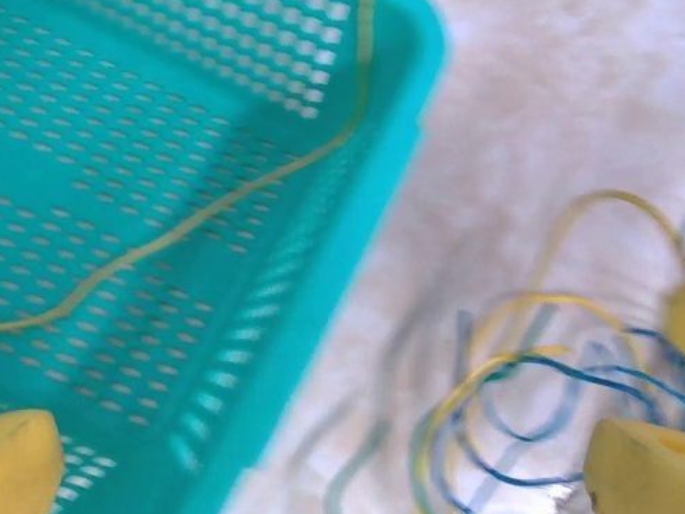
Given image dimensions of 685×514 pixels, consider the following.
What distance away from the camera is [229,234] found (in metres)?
0.292

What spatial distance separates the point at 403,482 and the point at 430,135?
0.197 meters

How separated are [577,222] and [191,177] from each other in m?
0.228

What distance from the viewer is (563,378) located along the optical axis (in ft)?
0.998

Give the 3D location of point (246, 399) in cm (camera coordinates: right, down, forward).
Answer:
(-3.1, 4.5, 17.4)

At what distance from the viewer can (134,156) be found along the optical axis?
29.6 centimetres

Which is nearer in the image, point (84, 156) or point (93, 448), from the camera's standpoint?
point (93, 448)

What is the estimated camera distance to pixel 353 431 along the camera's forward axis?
0.915ft

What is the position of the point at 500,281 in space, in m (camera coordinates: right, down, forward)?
(0.090, 0.014, 0.314)

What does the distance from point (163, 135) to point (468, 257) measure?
18.7cm

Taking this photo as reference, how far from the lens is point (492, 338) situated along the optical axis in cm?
30.4

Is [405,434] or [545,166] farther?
[545,166]

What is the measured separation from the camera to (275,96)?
0.301 meters

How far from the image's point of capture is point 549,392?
30.1cm

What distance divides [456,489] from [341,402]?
72 mm

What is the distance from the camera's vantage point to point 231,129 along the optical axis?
0.309 m

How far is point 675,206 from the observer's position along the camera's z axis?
13.67 inches

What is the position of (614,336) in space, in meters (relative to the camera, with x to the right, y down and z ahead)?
(0.154, 0.045, 0.316)

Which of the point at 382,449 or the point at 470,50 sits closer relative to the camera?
the point at 382,449

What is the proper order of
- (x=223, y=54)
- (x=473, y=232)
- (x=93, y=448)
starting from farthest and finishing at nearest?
1. (x=473, y=232)
2. (x=223, y=54)
3. (x=93, y=448)

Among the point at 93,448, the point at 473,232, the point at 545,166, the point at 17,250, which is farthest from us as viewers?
the point at 545,166

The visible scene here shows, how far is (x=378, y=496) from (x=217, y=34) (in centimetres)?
25.0

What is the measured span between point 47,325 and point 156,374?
0.194 ft
